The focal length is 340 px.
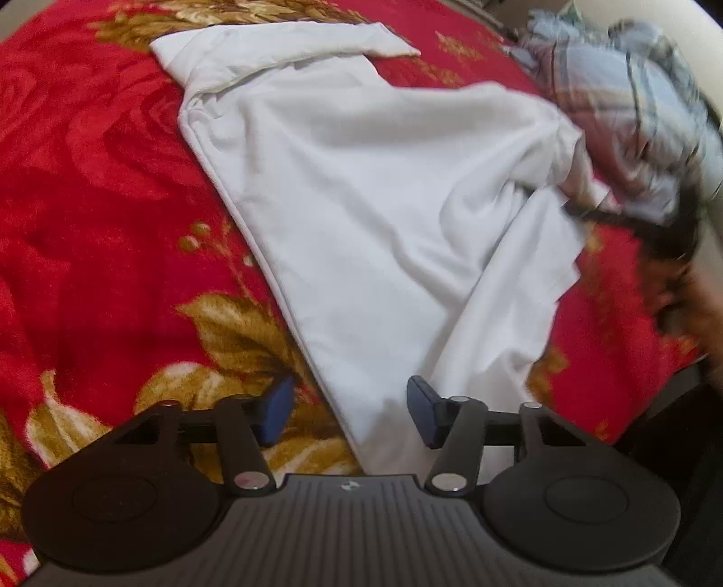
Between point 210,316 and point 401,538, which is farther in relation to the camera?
point 210,316

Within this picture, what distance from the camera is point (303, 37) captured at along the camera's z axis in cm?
27.8

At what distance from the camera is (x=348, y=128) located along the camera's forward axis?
0.766 ft

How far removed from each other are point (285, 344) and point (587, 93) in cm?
111.4

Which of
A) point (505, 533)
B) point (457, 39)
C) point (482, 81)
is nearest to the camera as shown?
point (505, 533)

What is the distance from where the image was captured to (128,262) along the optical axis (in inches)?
5.65

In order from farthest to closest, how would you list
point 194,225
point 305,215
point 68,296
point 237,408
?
point 305,215 > point 194,225 > point 68,296 > point 237,408

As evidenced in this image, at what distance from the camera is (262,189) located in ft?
0.61

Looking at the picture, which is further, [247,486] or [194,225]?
[194,225]

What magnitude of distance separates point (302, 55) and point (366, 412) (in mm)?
306

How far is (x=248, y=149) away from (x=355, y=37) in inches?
12.66

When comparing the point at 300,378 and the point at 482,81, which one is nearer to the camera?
the point at 300,378

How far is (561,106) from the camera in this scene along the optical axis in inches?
31.45

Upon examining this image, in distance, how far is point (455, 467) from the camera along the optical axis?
0.06 meters

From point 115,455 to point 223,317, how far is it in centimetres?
10.7

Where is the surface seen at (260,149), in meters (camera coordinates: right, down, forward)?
(-0.059, -0.098, 0.195)

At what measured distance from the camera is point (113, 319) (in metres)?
0.13

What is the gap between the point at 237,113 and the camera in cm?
19.8

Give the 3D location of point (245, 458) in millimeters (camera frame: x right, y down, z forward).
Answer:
(-24, 35, 68)

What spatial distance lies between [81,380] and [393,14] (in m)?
0.86

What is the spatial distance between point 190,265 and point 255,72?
17.6 cm

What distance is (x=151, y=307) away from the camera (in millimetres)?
143

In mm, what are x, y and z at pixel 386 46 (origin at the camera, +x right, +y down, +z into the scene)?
(51, -378, 392)
